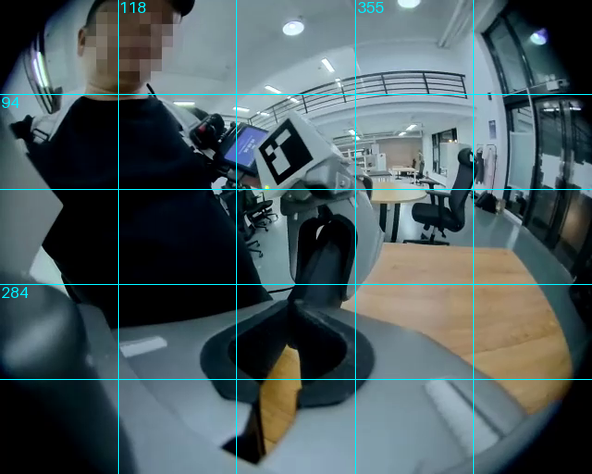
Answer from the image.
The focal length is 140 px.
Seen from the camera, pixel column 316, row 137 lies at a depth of 4.2 inches.
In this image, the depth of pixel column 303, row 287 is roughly 5.0 inches.
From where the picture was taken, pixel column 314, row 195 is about 5.6 inches away.
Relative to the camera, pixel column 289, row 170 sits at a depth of 5.1 inches.
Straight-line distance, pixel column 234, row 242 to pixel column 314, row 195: 6.4 inches.
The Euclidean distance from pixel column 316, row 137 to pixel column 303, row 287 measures 5.4 inches.
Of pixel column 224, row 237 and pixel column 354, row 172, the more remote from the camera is pixel column 224, row 237.
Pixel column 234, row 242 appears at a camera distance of 9.2 inches.
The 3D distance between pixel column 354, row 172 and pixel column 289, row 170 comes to 2.6 inches.
